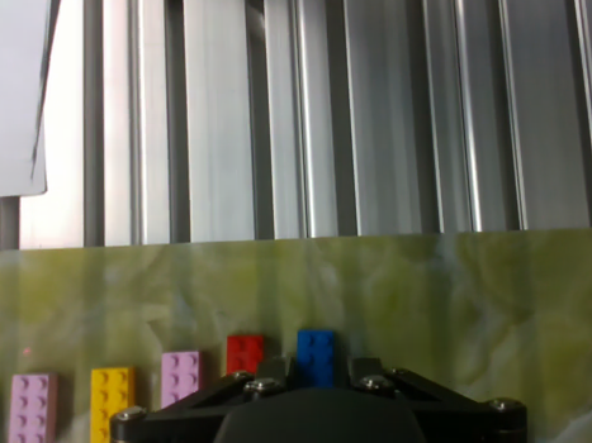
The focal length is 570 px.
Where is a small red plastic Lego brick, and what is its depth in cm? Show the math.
Location: (244, 347)
Edge pixels: (227, 355), (263, 355)
Apparent span = 263 − 227 = 36 px
True span ≈ 1.6 cm
Depth = focal length × true span / apparent span = 570 × 1.6 / 36 = 25.3 cm
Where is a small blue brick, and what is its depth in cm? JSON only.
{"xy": [315, 349], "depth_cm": 25.2}
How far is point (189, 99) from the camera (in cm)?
28.0
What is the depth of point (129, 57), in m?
0.28
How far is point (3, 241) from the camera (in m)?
0.27
